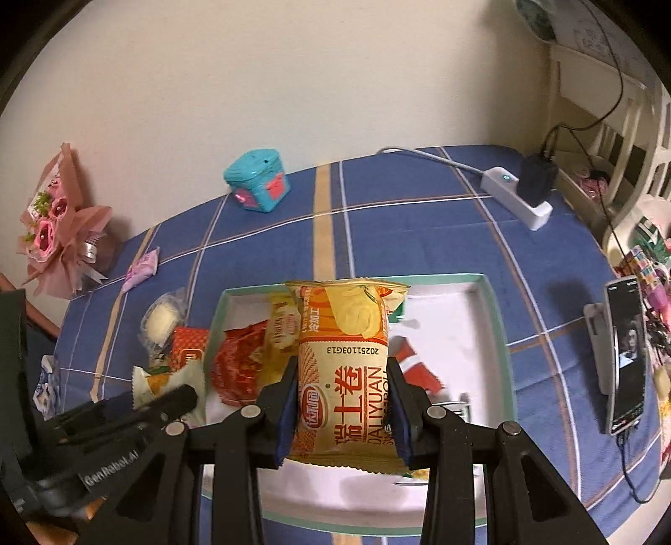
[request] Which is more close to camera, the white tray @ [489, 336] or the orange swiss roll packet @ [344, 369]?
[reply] orange swiss roll packet
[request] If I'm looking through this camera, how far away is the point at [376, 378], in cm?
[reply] 9.4
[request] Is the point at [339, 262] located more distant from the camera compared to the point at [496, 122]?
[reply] No
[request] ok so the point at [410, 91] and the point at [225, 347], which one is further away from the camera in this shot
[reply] point at [410, 91]
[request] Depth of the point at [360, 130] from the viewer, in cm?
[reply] 40.2
